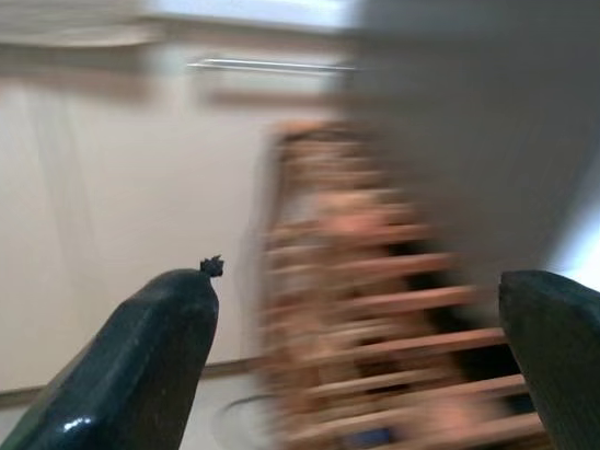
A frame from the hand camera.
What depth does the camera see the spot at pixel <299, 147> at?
61.3 centimeters.
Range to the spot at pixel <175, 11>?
53.9 centimeters.
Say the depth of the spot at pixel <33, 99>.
57.3 centimeters.
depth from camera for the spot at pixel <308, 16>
57.5 centimeters.
